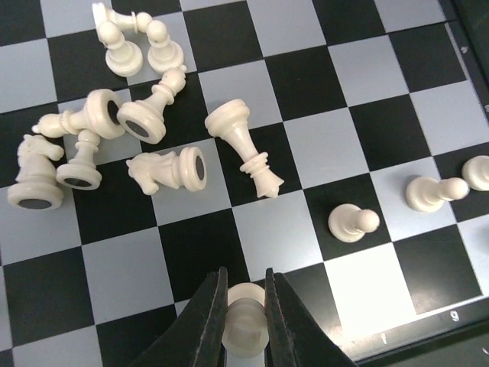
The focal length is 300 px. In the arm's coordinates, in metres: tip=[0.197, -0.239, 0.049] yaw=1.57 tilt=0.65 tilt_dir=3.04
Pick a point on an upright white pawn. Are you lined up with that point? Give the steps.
Upright white pawn: pixel (246, 325)
Going straight down, the gripper lands at: (245, 284)
Gap right in the picture: about -0.001 m
Gap up in the picture: about -0.010 m
Picture right, in the arm's axes = (cos(yaw), sin(yaw)) = (cos(1.57), sin(1.57)) = (0.001, 1.000)
Picture up, in the arm's axes = (-sin(yaw), cos(yaw)) = (-1.000, 0.001)
Move = gap right * picture right + gap up * picture up = -0.001 * (0.001, 1.000) + (-0.010) * (-1.000, 0.001) = (0.010, -0.001) m
Target = tip + move = (0.197, -0.239) + (0.010, -0.001) = (0.207, -0.240) m
Distance to move = sqrt(0.010^2 + (-0.001)^2) = 0.010 m
Lined up (within 0.02 m)? 0.010 < 0.02, so yes
